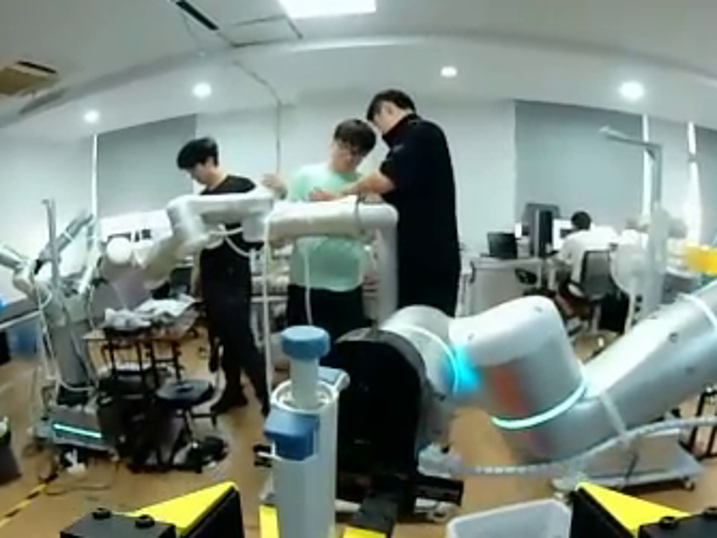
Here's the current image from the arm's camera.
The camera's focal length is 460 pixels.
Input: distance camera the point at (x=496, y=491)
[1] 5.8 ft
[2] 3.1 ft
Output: [1] 5.8 ft
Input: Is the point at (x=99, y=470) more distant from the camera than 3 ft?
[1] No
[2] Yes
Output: [2] Yes
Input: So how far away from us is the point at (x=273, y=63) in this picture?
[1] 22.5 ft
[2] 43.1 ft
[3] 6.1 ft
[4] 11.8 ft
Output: [4] 11.8 ft
